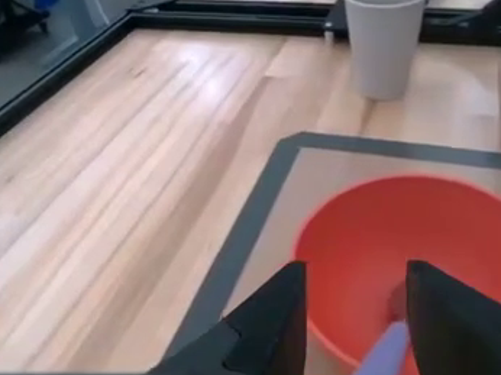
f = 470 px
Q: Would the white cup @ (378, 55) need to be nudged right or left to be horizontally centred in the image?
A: left
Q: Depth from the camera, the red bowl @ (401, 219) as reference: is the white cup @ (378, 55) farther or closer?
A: farther
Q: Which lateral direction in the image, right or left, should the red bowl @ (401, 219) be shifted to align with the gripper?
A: left
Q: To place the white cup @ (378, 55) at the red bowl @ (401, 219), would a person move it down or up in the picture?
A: down
